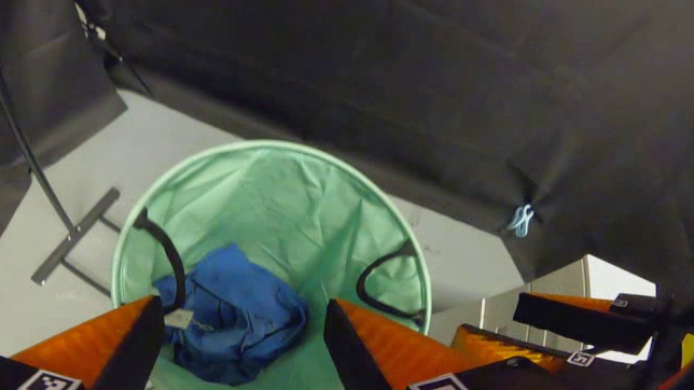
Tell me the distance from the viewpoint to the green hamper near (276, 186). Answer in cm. The depth is 43.7cm.
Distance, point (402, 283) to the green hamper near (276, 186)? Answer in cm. Roughly 21.1cm.
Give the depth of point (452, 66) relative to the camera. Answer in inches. That's 26.7in.
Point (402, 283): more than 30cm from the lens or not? Yep.
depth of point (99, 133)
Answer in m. Depth: 0.678m.
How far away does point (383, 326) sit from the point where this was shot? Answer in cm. About 13.9cm.
